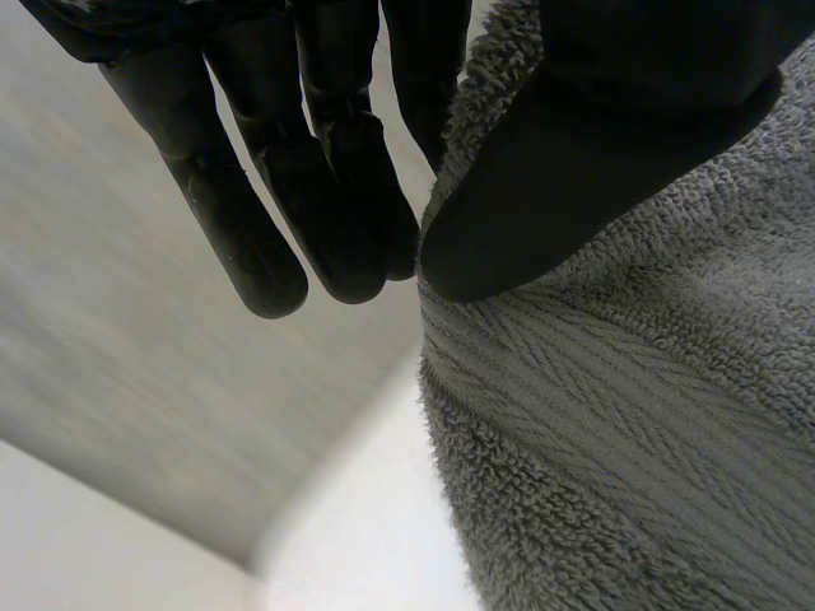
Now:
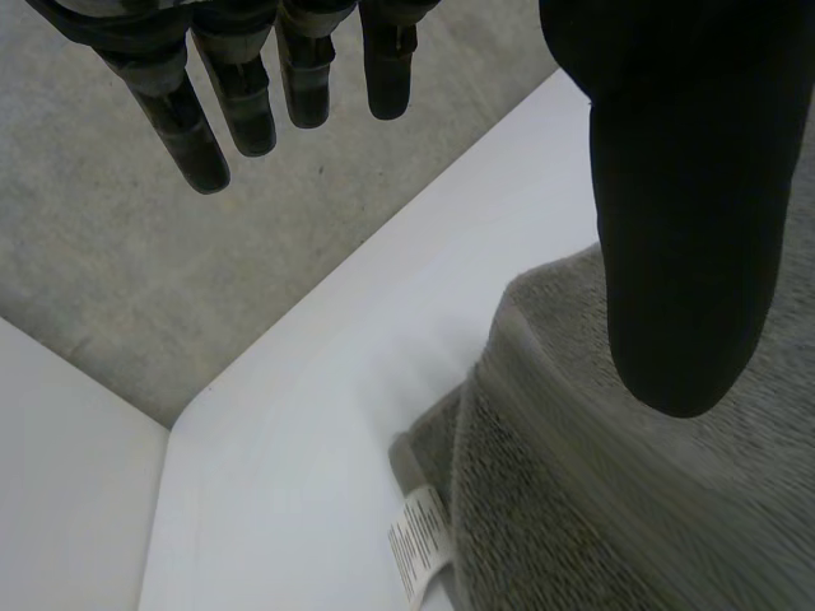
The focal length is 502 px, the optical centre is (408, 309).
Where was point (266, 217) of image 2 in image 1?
[333, 342]
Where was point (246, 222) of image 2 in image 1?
[314, 349]
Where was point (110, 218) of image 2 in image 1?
[184, 364]
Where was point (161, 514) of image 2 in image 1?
out of view
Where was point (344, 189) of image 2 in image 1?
[406, 305]
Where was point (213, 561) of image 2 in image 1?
out of view
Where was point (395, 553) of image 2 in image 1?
out of view
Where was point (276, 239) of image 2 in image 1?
[344, 363]
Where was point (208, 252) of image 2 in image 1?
[279, 384]
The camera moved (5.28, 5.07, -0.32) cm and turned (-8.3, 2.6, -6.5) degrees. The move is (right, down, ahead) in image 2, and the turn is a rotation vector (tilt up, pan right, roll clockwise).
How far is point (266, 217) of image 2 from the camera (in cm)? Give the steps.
Match in image 1: (333, 342)
Lens distortion: small
Corrected for the turn = (333, 342) rotated by (8.3, -2.6, 6.5) degrees = (310, 259)
Disparity in x = 310 - 266 = 44 px
Pixels from centre = 310 - 408 = -98 px
Depth = (focal length * move right - pixels from centre * move ahead) / disparity = (502 * 5.28 - (-98) * (-0.32)) / 44 = (2650.56 - 31.36) / 44 = 2619.2 / 44 = 59.5 cm
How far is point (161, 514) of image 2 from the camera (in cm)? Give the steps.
Match in image 1: out of view, so can't triangulate
Estimated depth: about 46.7 cm
